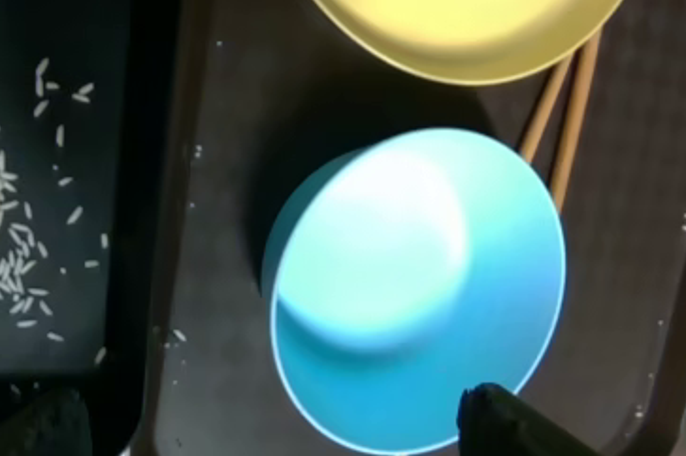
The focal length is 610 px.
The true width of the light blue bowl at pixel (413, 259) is 11.4 centimetres.
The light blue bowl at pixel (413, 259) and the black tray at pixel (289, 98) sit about 8.6 centimetres from each other.
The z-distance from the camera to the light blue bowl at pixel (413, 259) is 25.7 centimetres.
